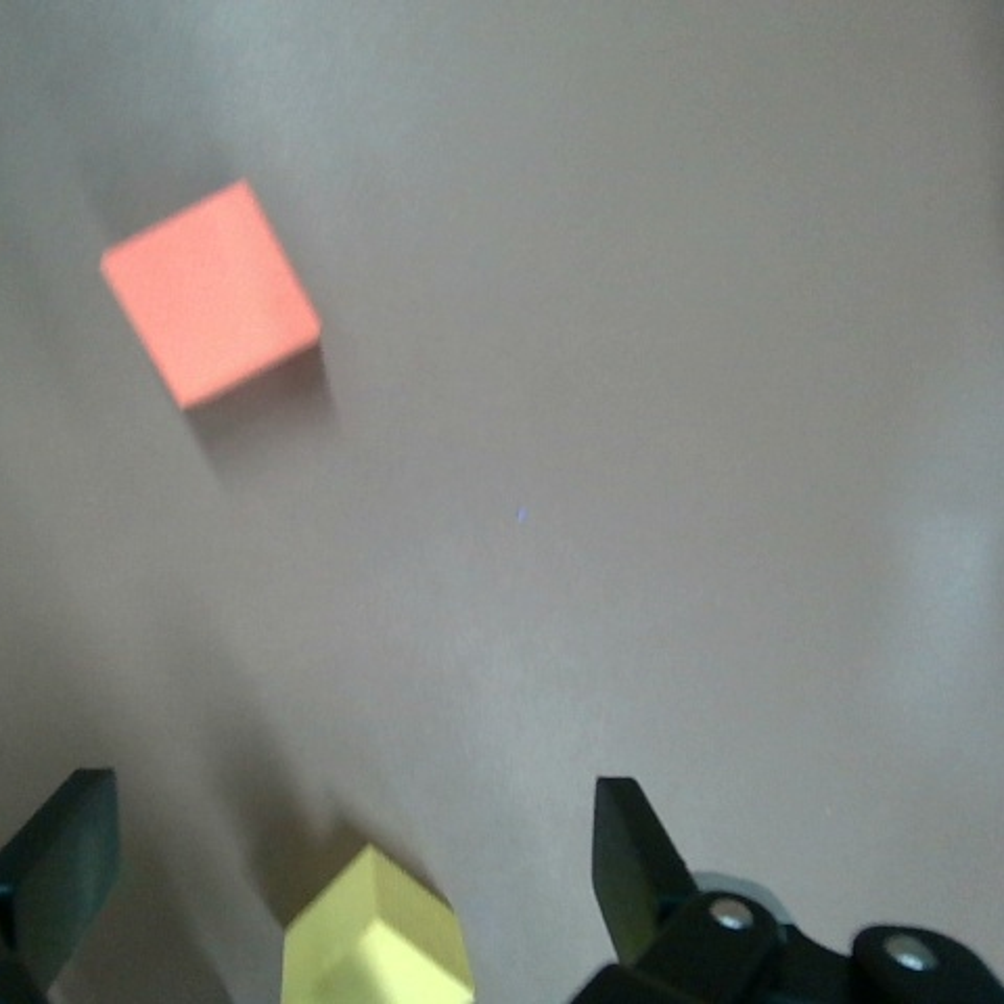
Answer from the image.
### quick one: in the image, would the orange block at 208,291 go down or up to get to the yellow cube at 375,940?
down

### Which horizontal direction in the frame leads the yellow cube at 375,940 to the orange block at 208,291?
left

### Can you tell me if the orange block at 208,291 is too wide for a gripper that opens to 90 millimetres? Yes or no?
no

